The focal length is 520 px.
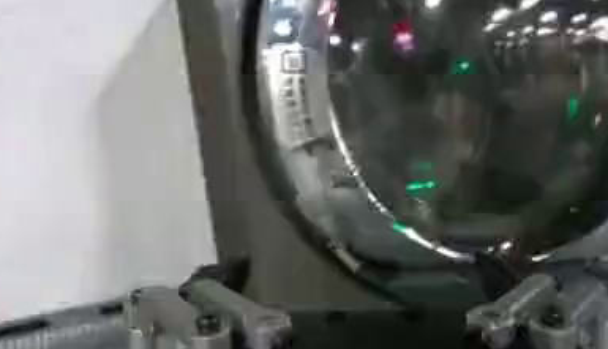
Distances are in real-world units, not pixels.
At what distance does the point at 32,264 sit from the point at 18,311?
0.120 m

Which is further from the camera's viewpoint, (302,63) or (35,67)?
(35,67)

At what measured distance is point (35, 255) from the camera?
135.4cm

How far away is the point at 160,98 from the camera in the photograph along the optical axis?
136.8 cm

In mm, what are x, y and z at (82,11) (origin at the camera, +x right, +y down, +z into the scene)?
(-555, -412, 1335)

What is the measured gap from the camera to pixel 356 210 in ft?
1.828

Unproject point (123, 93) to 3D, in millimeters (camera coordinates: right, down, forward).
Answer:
(-456, -208, 1357)

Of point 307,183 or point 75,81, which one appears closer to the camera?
point 307,183

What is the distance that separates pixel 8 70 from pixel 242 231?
1044 millimetres

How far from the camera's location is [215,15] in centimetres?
55.8

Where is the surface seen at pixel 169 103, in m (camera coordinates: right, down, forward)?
(-0.344, -0.186, 1.371)

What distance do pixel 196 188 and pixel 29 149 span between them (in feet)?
1.362

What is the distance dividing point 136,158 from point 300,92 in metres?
0.921

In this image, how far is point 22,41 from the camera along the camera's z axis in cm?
132.3

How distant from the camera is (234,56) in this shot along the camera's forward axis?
559 millimetres

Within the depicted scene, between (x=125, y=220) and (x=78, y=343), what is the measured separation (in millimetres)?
417

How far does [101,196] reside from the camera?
1.365m

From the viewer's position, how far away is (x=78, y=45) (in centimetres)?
133.8

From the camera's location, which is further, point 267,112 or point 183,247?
point 183,247

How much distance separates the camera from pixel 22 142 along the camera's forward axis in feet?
4.383

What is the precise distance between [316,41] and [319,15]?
0.095 ft
